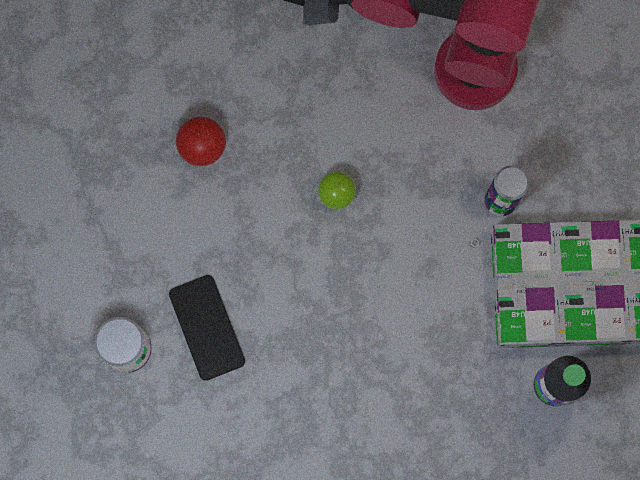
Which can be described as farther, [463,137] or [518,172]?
[463,137]

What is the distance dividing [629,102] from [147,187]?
2.574 feet

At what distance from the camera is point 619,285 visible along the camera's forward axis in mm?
2244

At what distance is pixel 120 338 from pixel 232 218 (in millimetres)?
280

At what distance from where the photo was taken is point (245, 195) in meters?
2.32

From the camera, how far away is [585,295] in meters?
2.24

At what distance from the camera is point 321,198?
2284 mm

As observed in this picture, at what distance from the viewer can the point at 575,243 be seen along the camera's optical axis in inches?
88.78

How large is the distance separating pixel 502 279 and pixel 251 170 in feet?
1.42

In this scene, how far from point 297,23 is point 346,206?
0.32m

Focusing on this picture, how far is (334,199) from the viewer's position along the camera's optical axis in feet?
7.45

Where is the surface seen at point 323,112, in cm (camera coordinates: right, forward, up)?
(0.6, 234.5, 20.5)

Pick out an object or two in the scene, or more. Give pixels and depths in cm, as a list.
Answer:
- can (123,344): 216.7 cm
- bottle (562,381): 211.7 cm

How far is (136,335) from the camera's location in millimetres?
2169

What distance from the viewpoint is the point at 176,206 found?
2.32m

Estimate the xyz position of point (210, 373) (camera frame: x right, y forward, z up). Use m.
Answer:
(-0.169, 2.261, -0.207)
